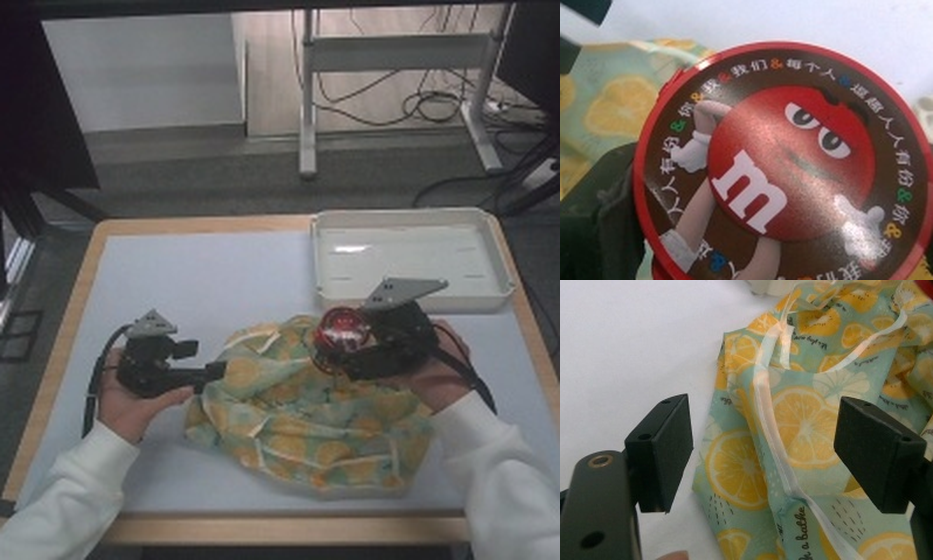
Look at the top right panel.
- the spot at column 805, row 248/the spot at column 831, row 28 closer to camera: The spot at column 805, row 248.
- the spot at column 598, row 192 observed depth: 3 inches.
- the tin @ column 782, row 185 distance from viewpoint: 3 inches.
